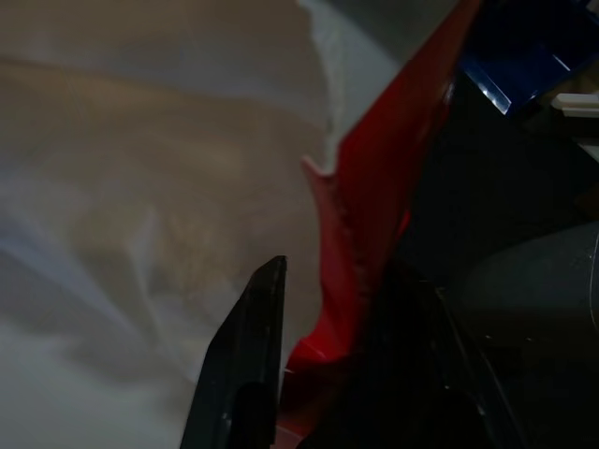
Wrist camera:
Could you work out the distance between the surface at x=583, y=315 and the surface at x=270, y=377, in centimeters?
23.7 centimeters.
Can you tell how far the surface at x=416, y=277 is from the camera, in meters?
0.083 meters.
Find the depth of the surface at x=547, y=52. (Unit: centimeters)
87.8 centimeters.
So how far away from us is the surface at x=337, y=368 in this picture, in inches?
2.9 inches.
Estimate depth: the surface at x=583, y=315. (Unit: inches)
8.9 inches.
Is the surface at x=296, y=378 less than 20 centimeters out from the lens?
Yes.
